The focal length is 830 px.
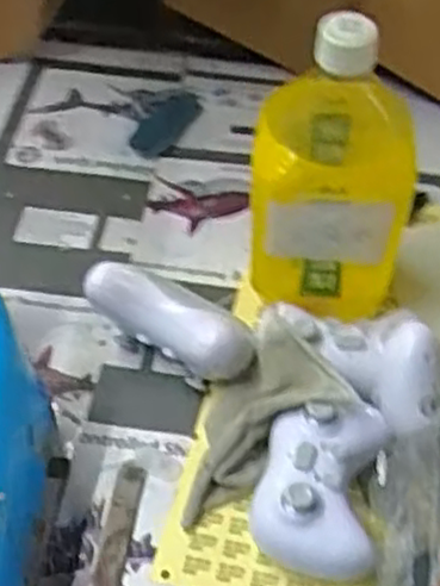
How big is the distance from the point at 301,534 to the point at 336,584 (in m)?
0.042

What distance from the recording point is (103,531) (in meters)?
0.472

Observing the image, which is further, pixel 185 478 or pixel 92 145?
pixel 92 145

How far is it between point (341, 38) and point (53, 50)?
42.5cm

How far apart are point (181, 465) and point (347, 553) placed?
0.119m

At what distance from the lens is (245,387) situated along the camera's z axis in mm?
523

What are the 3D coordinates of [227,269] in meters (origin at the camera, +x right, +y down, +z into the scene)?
(0.006, -0.016, 0.621)

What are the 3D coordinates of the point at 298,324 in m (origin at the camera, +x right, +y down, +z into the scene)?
(0.049, 0.020, 0.521)

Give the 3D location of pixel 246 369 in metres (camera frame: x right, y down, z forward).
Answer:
(0.017, 0.049, 0.523)

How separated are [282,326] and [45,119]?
1.069ft

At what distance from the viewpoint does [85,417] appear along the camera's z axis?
528mm

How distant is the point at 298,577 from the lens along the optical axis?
1.482 feet

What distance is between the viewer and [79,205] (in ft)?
2.188

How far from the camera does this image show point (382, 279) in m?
0.550

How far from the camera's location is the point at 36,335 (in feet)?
1.886

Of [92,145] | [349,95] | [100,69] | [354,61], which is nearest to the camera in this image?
[354,61]

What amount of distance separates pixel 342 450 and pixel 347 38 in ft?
0.734

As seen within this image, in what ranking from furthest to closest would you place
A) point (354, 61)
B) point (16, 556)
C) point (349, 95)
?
point (349, 95), point (354, 61), point (16, 556)

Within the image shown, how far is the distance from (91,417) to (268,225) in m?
0.164

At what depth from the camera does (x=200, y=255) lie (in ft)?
2.065

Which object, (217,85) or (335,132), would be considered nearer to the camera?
(335,132)

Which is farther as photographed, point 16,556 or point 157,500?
point 157,500

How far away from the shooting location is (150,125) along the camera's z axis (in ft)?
2.395
